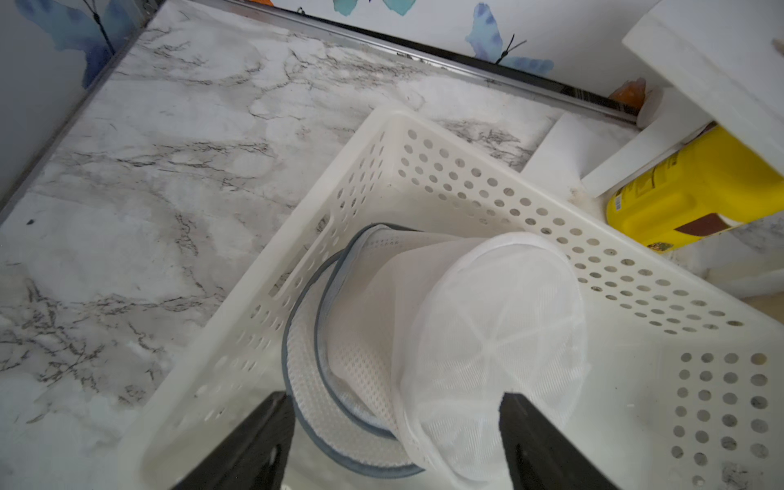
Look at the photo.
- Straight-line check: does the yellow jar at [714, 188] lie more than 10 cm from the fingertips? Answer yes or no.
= yes
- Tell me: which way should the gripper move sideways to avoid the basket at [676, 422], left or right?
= left
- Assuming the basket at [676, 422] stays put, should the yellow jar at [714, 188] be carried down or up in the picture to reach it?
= down
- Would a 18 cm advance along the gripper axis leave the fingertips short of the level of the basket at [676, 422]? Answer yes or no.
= no
